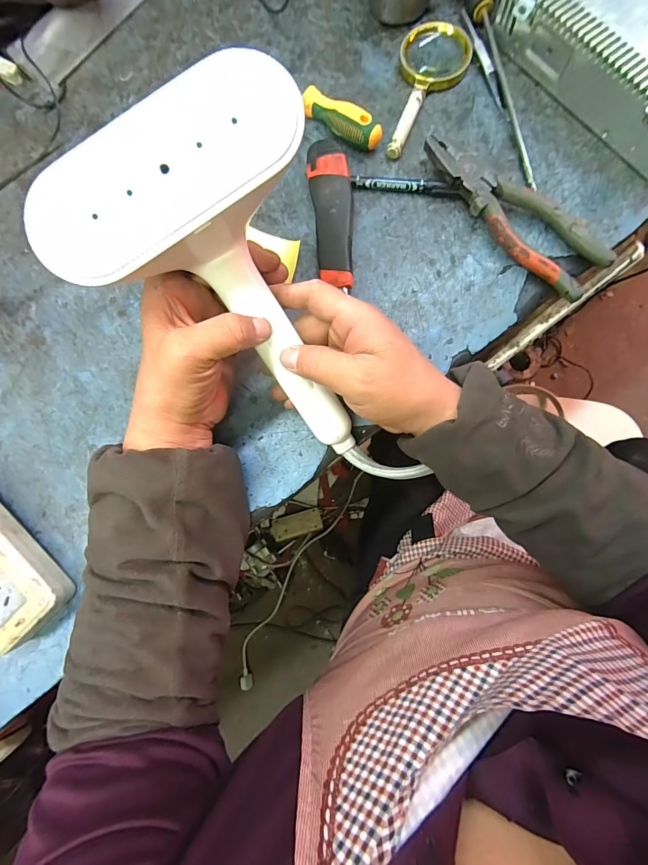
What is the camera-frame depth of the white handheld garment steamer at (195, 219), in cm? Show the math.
Opposite edges: (237, 48), (386, 479)
Actual size across the view ≈ 33.7 cm
Size in pixels = √((386 - 237)² + (479 - 48)²) = 456 px
Focal length ≈ 380 px
Distance from the camera = focal length · actual size / size in pixels = 380 · 33.7 / 456 = 28.1 cm
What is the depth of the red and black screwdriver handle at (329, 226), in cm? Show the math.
Opposite edges: (327, 140), (345, 292)
Actual size across the view ≈ 14.4 cm
Size in pixels = √((345 - 327)² + (292 - 140)²) = 153 px
Distance from the camera = focal length · actual size / size in pixels = 380 · 14.4 / 153 = 35.8 cm
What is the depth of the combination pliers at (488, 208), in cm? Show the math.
Opposite edges: (426, 138), (604, 268)
Actual size across the view ≈ 19.7 cm
Size in pixels = √((604 - 426)² + (268 - 138)²) = 220 px
Distance from the camera = focal length · actual size / size in pixels = 380 · 19.7 / 220 = 34.0 cm
